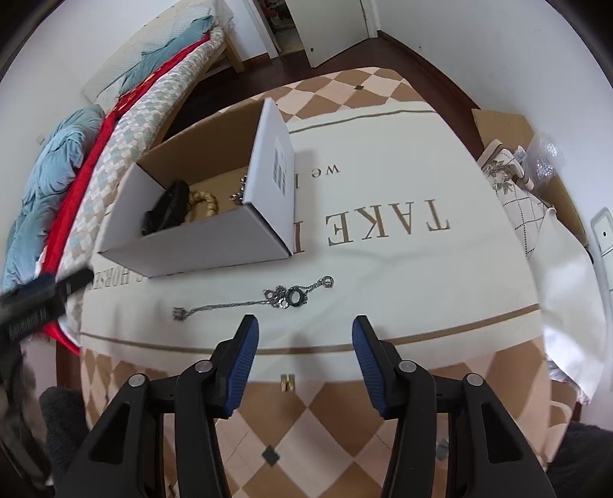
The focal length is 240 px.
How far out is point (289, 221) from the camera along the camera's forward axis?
176 mm

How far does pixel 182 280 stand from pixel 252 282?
0.258 ft

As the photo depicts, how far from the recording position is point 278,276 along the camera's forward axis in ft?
0.581

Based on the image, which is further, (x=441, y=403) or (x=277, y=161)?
(x=277, y=161)

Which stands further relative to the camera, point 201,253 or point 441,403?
point 201,253

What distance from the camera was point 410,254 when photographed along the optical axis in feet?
0.508

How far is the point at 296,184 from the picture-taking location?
0.207m

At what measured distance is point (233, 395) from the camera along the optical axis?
66 mm

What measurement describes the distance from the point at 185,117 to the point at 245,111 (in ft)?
5.763

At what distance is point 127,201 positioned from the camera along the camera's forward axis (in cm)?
19.7

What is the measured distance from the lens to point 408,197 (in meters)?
0.171

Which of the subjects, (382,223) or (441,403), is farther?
(382,223)

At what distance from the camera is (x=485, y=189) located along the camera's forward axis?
0.154m

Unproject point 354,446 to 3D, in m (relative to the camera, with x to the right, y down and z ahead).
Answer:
(0.033, 0.122, 0.117)

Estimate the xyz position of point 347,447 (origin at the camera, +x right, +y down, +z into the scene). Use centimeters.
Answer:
(2.8, 12.3, 11.8)

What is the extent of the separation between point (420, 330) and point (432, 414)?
0.093m

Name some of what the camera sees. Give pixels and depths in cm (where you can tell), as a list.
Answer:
- black bracelet [169,209]
- open white cardboard box [199,245]: 15.5 cm
- brown diamond-pattern cover [307,433]: 12.9 cm
- cream printed cloth [402,268]: 15.3 cm
- tan bead bracelet [205,203]

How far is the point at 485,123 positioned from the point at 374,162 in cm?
54.4
